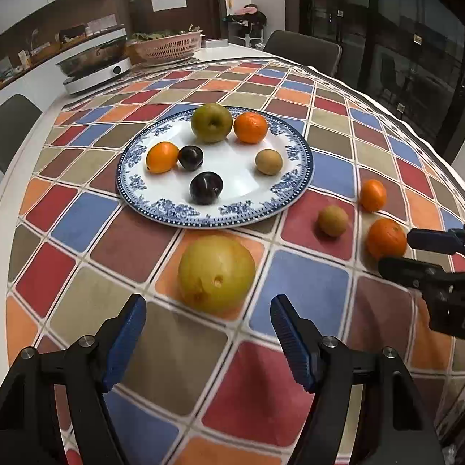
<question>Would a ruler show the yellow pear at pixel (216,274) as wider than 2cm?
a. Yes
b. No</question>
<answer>a</answer>
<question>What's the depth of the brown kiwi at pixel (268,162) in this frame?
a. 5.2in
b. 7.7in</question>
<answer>b</answer>
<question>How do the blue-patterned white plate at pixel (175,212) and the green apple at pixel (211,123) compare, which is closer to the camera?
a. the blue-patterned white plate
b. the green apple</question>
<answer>a</answer>
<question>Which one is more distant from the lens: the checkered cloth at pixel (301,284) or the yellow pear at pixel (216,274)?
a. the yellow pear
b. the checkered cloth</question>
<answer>b</answer>
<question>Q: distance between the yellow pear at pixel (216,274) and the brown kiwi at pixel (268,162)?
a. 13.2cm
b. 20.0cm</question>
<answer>a</answer>
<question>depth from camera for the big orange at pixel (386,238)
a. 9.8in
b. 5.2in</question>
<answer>b</answer>
